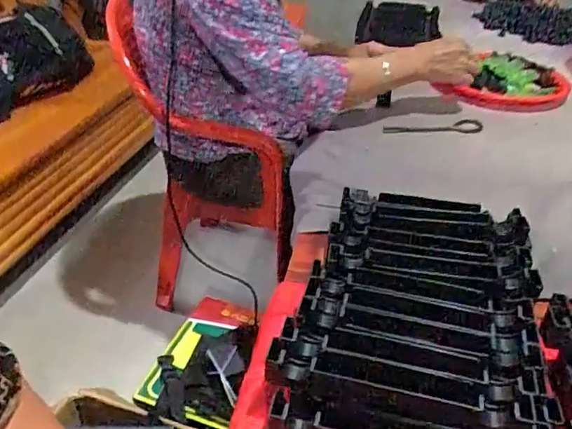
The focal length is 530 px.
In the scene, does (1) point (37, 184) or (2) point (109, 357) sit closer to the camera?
(2) point (109, 357)

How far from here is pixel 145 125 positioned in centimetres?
144.1

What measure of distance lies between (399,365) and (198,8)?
2.193 ft

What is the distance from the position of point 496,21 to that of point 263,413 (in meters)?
1.558

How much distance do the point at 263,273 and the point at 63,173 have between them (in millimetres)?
659

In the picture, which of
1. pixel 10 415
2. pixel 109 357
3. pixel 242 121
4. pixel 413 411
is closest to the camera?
pixel 10 415

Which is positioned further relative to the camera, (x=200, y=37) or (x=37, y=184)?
(x=37, y=184)

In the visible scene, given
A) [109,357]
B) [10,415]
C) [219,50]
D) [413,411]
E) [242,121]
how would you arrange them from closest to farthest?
[10,415], [413,411], [219,50], [242,121], [109,357]

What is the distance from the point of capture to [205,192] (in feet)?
3.546

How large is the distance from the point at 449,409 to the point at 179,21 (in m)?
0.751

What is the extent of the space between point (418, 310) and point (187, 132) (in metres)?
0.654

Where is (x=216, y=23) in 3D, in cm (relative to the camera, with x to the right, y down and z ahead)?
(-10.6, -29.2, 81.3)

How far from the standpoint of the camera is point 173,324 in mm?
1286

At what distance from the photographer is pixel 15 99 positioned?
141.1 cm

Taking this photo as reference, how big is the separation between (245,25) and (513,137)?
48.8 cm

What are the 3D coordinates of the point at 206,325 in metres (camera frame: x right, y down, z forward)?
(-0.164, 0.229, 1.097)

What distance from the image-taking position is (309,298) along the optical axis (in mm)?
457

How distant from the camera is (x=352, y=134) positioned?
857 millimetres

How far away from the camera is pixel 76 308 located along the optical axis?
1.323 metres

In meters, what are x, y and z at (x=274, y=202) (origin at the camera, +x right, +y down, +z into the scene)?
(-0.022, -0.022, 1.023)

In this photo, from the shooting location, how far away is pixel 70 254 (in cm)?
144.9

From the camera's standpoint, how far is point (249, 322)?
3.574 feet

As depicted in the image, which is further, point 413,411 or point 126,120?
point 126,120
